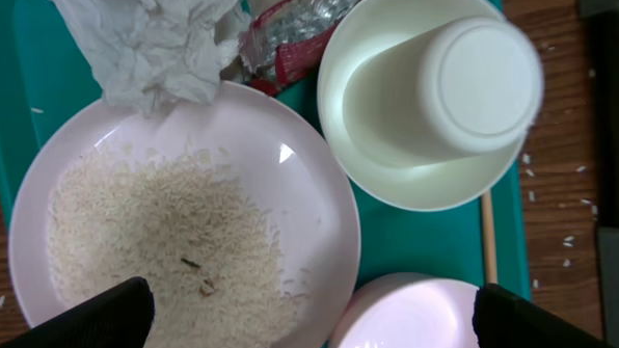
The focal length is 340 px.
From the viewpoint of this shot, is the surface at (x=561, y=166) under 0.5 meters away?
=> Yes
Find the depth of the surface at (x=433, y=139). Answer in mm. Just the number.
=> 144
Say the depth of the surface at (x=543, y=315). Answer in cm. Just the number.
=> 7.1
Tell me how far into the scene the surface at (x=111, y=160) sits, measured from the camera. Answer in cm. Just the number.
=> 19.1
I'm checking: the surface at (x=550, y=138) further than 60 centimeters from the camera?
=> No
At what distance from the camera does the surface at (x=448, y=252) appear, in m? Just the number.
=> 0.230
